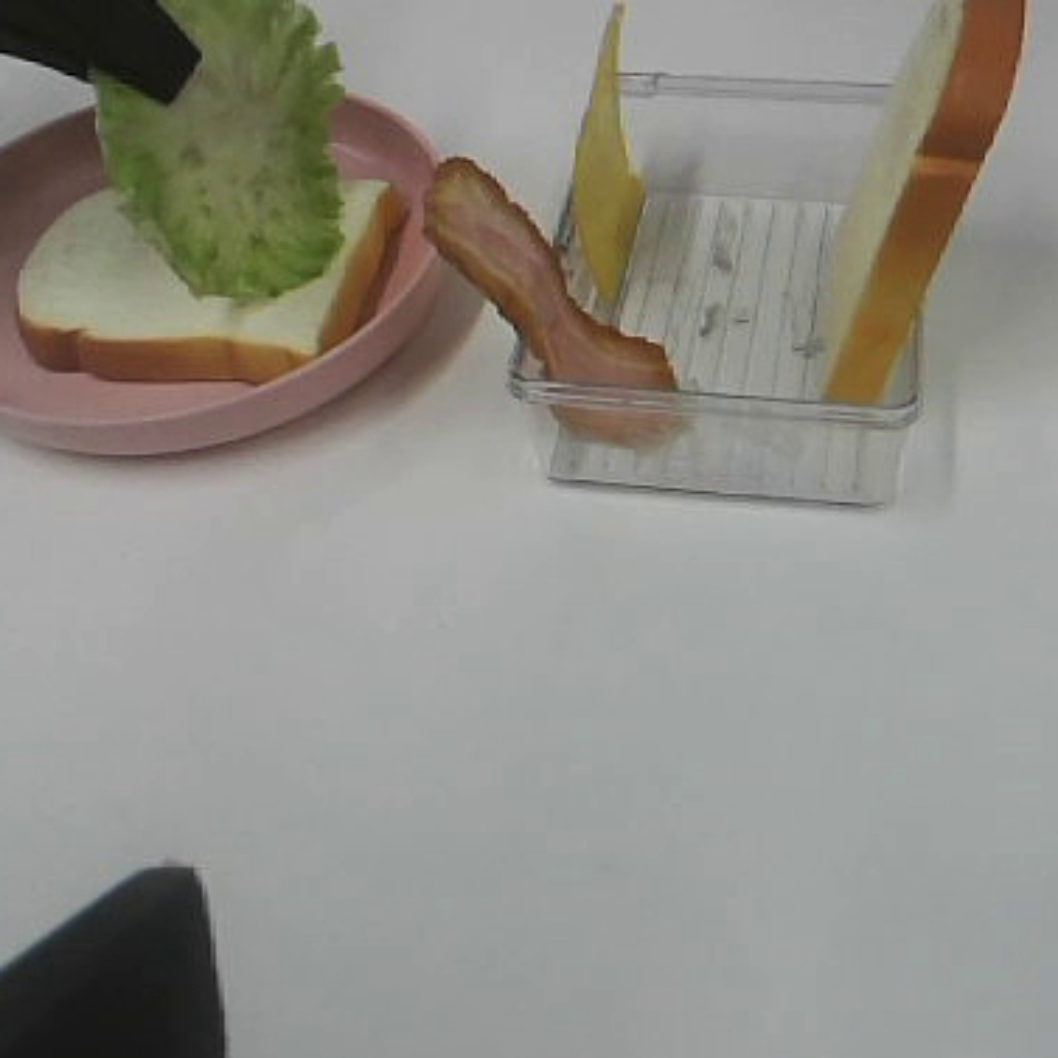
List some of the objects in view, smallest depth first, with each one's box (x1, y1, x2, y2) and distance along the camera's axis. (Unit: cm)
- bacon strip: [424, 157, 682, 446], 43.7 cm
- bread slice: [17, 180, 407, 382], 51.3 cm
- yellow cheese slice: [572, 6, 643, 306], 53.1 cm

